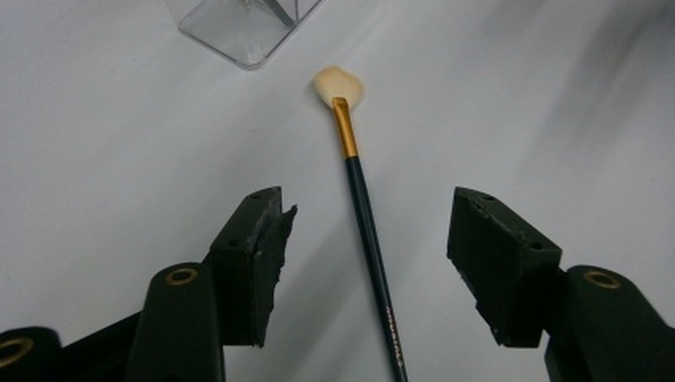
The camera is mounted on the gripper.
Question: Which one is closer to the lens, the spot at (546, 215) or the spot at (621, 303), in this image?
Answer: The spot at (621, 303).

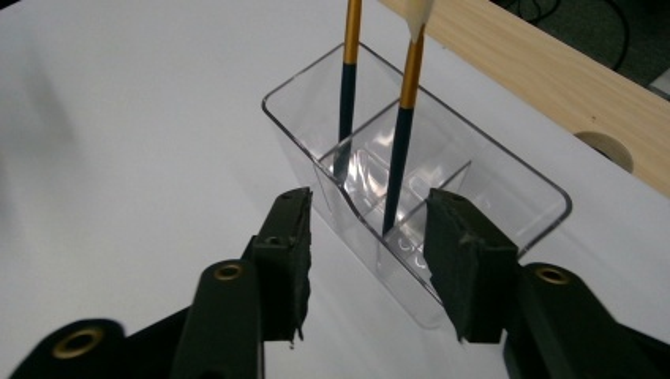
Question: Which one is closer to the lens, the spot at (429, 349) or the spot at (313, 236), in this image?
Answer: The spot at (429, 349).

